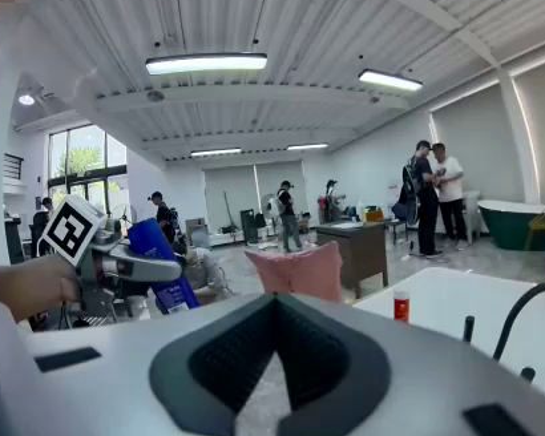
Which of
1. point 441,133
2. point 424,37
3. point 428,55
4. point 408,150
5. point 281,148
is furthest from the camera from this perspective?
point 281,148

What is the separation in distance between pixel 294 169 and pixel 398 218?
112.60 inches

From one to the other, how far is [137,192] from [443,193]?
6842mm

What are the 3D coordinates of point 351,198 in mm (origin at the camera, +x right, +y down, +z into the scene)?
(2409, -557, 5826)

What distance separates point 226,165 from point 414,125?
465.3 centimetres

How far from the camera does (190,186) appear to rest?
5133 millimetres

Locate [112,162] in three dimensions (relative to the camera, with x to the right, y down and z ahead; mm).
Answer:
(-4996, -1576, 5165)

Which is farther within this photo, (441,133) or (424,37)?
(441,133)

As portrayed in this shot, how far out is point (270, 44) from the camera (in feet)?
5.777

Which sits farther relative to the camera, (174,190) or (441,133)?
(174,190)

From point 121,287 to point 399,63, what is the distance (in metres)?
3.687

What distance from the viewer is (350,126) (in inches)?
190.28

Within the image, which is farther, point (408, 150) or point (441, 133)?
point (408, 150)

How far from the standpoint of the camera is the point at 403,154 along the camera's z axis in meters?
4.022

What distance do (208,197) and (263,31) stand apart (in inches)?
161.23

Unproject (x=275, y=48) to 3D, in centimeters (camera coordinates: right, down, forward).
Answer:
(2.2, -194.0, 183.5)

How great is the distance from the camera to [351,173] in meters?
5.669

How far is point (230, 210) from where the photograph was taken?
5.168m

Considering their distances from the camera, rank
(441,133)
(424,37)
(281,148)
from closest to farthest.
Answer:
1. (424,37)
2. (441,133)
3. (281,148)

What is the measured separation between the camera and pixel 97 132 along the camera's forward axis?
16.089ft

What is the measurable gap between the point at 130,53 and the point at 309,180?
4640 mm

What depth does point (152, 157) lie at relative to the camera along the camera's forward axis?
435.0cm

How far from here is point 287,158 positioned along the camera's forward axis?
5.212 m
